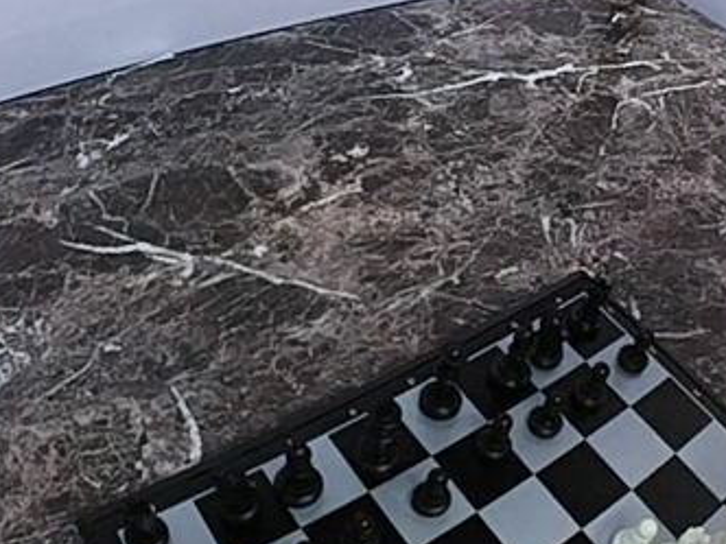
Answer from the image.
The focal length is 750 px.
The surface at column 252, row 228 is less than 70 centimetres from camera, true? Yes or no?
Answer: yes
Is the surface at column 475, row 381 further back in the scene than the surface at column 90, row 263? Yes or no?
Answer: no
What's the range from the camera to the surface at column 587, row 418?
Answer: approx. 32.8 centimetres
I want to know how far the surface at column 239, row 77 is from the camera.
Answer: approx. 53.4 centimetres
